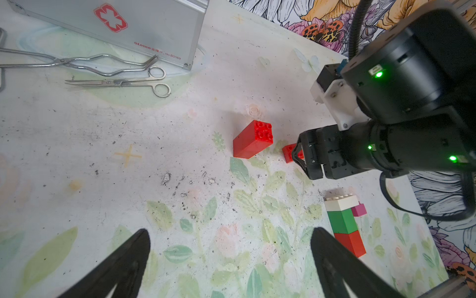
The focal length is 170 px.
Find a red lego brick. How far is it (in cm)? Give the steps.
Position in the image: (253, 140)
Endpoints: (244, 128), (259, 151)
Apparent size = √((259 - 244)² + (151 - 128)²) = 27 px
True size ≈ 4.2 cm
Distance from the camera = focal length · true size / apparent size = 170 · 4.2 / 27 = 26.4 cm
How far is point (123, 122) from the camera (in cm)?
24.8
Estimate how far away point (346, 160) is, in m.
0.222
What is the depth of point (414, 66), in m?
0.118
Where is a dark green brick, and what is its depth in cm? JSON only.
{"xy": [341, 218], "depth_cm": 32.5}
